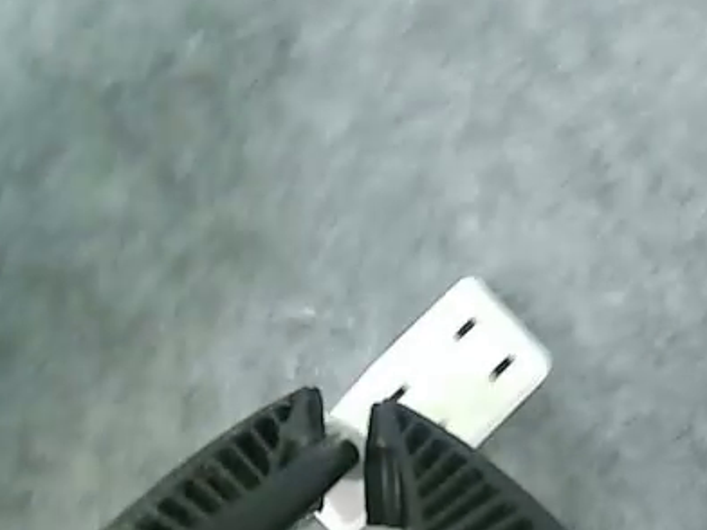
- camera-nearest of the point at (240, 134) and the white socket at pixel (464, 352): the white socket at pixel (464, 352)
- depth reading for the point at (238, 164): 21.4 cm
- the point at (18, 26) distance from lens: 22.0 cm
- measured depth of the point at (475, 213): 21.3 cm
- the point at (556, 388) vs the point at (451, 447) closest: the point at (451, 447)
